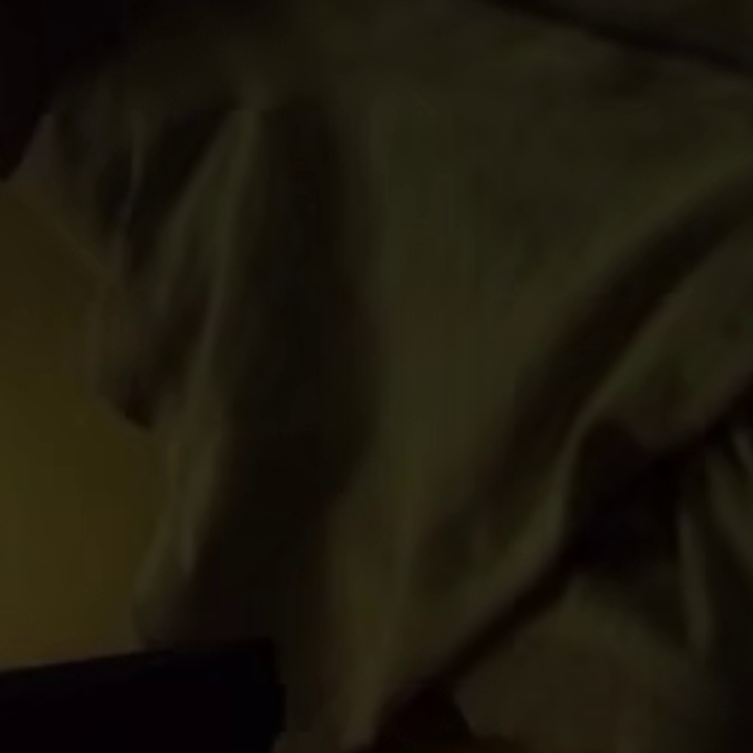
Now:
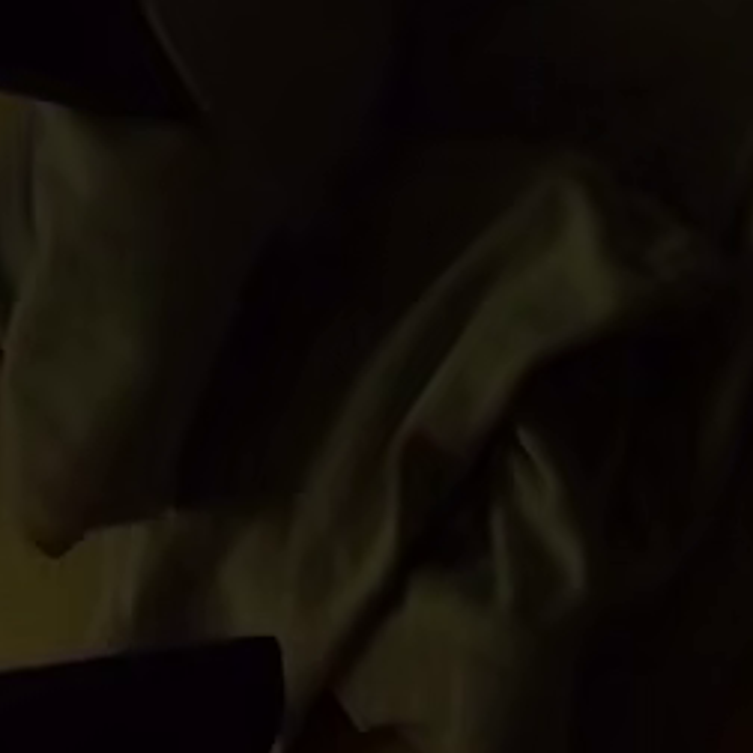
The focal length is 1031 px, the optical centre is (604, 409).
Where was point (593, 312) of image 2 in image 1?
out of view
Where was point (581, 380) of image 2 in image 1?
out of view
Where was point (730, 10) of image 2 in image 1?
out of view
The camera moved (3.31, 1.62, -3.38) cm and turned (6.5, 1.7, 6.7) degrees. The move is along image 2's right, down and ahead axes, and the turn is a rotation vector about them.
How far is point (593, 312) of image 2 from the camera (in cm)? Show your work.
Same point in image 1: out of view, so can't triangulate
Depth ≈ 18.3 cm
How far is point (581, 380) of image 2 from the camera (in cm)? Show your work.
Same point in image 1: out of view, so can't triangulate
Depth ≈ 19.2 cm
